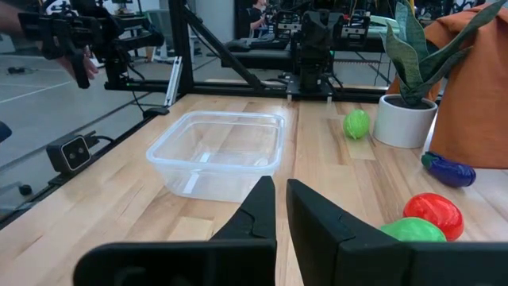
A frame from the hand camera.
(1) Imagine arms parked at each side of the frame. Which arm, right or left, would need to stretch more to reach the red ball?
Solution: left
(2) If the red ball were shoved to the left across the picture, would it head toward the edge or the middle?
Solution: the middle
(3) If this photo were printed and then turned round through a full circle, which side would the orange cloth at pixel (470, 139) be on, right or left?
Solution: right
